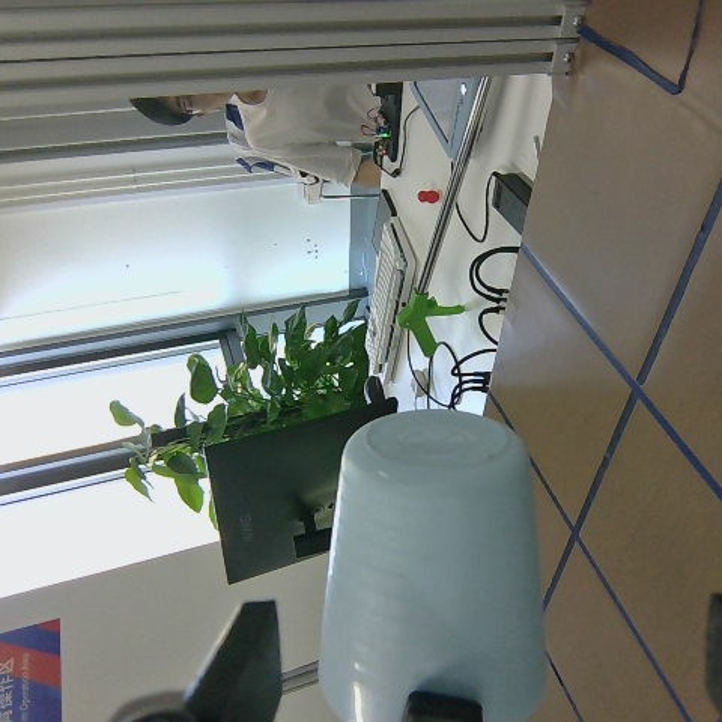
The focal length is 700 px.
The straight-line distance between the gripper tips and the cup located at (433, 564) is 2.0 in.
